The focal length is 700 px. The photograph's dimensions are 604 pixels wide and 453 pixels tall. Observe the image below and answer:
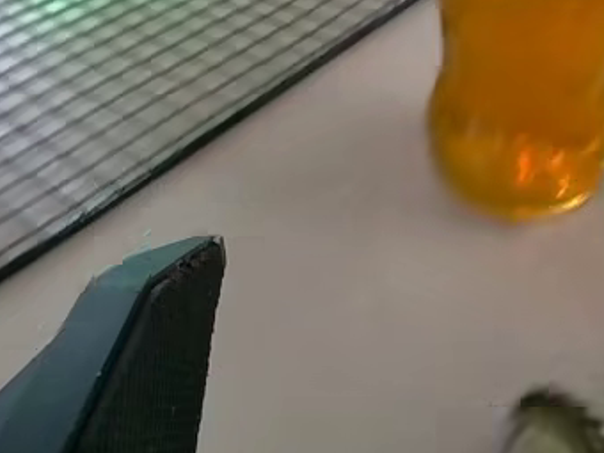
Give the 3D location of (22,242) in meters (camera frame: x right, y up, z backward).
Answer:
(-0.079, -0.004, -0.207)

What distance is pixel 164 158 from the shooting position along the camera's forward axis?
0.229 meters

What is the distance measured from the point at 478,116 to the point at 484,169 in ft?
0.052

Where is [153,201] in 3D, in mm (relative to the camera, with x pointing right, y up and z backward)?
(-44, 8, -217)

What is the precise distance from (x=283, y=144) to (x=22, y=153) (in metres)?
0.085

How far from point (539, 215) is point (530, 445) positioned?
7.6 cm

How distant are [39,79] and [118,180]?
74mm

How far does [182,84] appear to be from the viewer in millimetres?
257

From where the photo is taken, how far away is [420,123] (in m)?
0.233

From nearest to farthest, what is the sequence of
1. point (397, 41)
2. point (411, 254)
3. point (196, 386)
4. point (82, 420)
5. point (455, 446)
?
point (82, 420)
point (196, 386)
point (455, 446)
point (411, 254)
point (397, 41)

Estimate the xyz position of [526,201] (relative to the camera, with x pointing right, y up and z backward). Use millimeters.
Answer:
(65, 7, -197)

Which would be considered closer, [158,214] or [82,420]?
[82,420]

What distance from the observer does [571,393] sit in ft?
0.500

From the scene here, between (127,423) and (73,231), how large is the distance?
15.1 centimetres

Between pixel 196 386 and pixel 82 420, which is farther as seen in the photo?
pixel 196 386

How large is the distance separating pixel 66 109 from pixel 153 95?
3.0cm

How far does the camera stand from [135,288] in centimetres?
7.8

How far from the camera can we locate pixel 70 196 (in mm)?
220

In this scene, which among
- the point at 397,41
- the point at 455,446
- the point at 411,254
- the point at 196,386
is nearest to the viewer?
the point at 196,386

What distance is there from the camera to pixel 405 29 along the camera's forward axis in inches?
10.77

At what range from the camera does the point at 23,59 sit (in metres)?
0.281

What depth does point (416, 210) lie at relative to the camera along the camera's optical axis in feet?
0.676

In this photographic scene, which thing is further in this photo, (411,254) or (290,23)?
(290,23)
